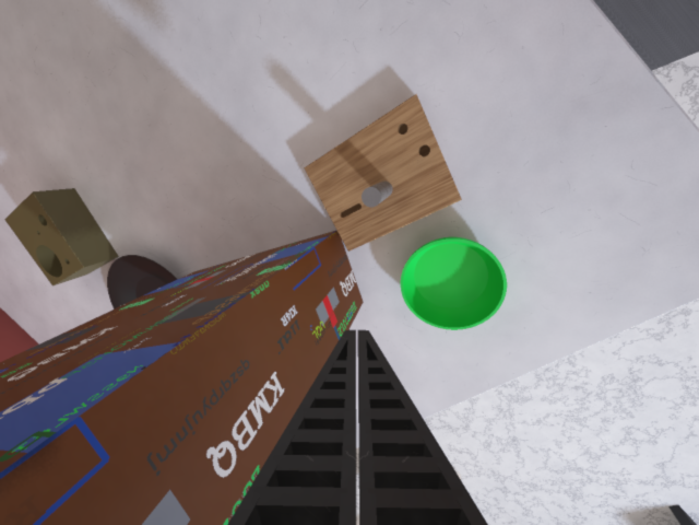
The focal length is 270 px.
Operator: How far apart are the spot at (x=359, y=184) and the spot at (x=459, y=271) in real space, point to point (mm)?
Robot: 108 mm
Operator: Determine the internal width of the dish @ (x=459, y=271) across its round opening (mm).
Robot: 72 mm
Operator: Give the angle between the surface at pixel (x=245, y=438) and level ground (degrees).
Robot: 90 degrees
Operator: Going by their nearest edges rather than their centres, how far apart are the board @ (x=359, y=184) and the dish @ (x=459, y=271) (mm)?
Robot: 19 mm
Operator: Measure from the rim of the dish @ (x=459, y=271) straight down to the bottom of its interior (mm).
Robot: 20 mm
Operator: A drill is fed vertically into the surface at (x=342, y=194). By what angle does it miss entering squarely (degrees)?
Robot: 0 degrees
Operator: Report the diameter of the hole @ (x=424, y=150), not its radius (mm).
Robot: 8 mm
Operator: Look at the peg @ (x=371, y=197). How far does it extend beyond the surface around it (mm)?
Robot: 47 mm
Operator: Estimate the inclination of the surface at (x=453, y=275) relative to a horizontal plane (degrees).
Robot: 0 degrees
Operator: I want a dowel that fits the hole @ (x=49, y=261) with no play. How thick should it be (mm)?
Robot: 41 mm
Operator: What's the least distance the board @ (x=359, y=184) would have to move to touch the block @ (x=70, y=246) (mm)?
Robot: 293 mm
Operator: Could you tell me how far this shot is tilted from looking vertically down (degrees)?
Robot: 27 degrees
